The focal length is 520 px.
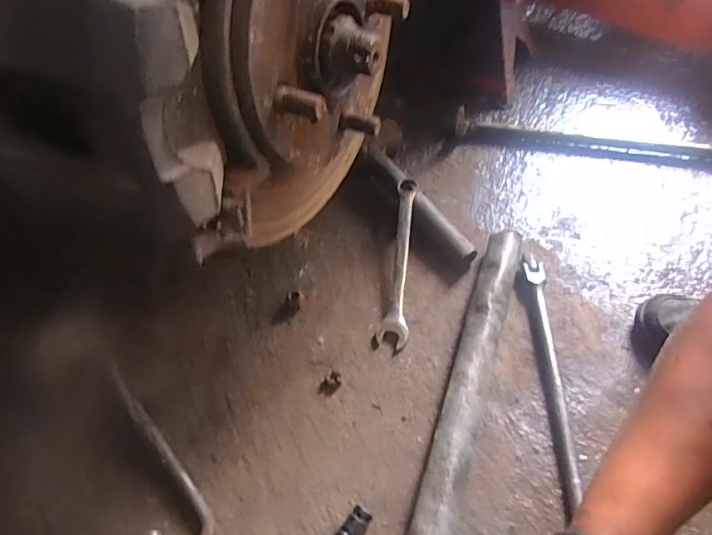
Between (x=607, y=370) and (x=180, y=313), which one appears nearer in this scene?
(x=607, y=370)

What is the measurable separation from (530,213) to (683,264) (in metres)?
0.203

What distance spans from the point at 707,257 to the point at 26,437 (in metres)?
0.818

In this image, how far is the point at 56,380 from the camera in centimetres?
59.8

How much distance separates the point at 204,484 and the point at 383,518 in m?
0.178

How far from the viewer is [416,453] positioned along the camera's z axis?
1.640 feet

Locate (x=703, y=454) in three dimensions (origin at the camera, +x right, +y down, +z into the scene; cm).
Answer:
(21.5, 11.6, 29.3)

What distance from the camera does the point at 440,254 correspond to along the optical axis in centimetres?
63.5

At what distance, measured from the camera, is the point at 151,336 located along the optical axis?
0.628 meters

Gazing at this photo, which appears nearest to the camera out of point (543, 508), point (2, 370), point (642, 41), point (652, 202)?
point (543, 508)

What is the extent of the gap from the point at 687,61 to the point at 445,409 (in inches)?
31.34

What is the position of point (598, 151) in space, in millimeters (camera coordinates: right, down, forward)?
(367, -174, 750)

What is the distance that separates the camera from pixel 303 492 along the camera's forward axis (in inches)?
19.89

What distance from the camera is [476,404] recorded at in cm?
49.4

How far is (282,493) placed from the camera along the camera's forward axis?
1.661 feet

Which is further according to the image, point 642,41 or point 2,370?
point 642,41

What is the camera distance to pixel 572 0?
90.2 cm

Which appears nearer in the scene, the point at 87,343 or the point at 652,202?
the point at 87,343

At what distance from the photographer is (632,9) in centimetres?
87.5

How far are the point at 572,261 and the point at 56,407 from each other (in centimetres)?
62.1

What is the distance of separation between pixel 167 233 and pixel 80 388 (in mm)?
194

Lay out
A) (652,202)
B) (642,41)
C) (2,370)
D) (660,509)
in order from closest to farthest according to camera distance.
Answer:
(660,509)
(2,370)
(652,202)
(642,41)

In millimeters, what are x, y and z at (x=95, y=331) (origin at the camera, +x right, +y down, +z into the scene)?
(-290, 73, 617)
